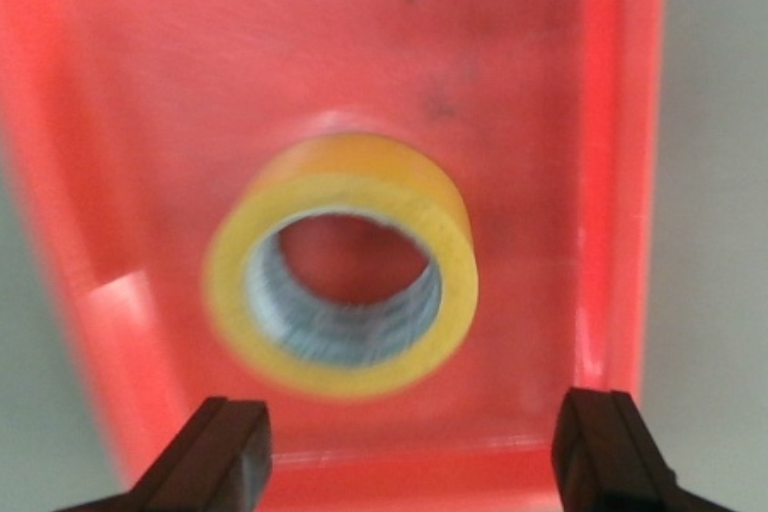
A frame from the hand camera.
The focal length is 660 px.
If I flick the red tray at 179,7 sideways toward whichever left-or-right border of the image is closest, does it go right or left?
left
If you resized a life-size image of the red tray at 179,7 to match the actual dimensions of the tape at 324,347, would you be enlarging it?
no
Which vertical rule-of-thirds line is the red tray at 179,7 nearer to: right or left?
left
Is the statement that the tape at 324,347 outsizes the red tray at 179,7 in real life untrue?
yes
